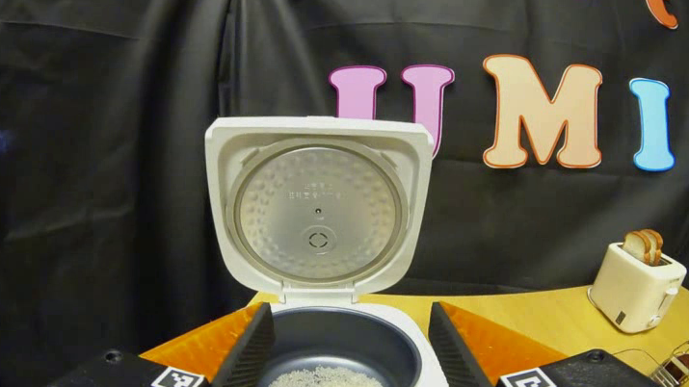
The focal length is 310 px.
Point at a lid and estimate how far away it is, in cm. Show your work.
Position in the image: (319, 179)
Endpoints: (212, 209), (422, 209)
Size in the image = 422 - 212 = 210 px
True size ≈ 22.2 cm
Distance = focal length · true size / size in the image = 310 · 22.2 / 210 = 32.8 cm
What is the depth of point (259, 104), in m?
0.722
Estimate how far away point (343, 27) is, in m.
0.697
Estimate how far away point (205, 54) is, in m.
0.645
